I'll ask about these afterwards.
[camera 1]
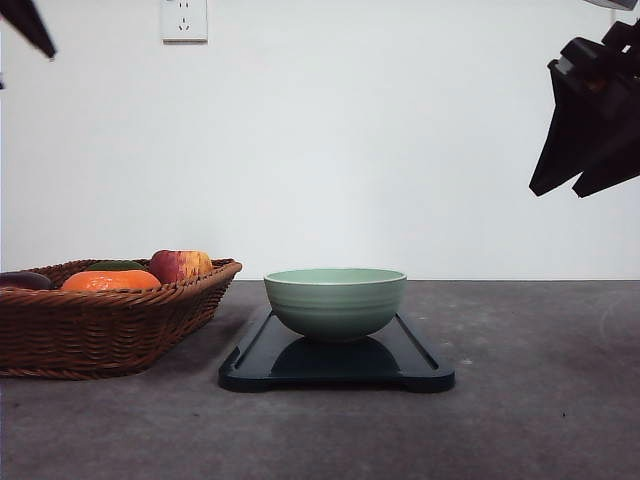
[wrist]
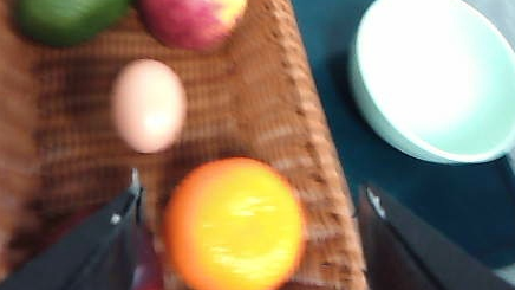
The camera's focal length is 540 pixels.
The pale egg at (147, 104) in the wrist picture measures 4.5 cm across.
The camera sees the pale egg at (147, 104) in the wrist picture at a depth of 31.9 cm.
